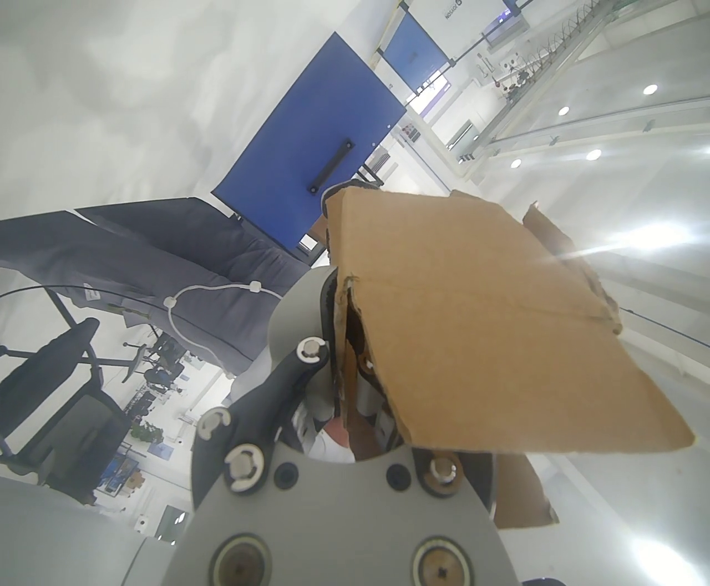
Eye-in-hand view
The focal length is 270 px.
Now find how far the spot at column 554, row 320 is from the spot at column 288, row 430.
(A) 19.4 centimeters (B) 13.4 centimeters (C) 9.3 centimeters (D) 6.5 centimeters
C
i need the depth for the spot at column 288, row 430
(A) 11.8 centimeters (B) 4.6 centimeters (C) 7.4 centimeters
C
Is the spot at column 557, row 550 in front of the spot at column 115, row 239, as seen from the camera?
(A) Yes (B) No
B
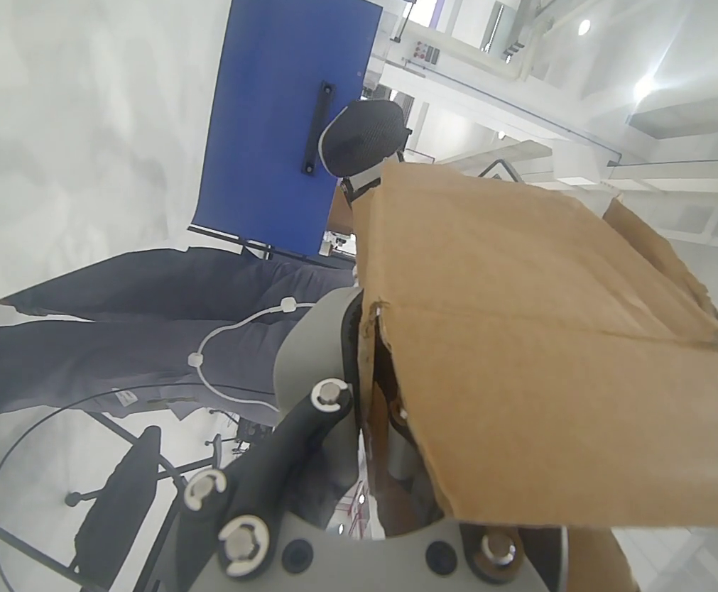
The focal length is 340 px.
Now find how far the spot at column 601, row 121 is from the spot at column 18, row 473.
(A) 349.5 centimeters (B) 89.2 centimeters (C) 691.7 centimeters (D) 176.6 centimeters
C
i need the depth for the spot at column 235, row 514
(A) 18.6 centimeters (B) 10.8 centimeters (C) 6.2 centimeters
C
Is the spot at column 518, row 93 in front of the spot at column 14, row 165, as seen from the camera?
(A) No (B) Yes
A
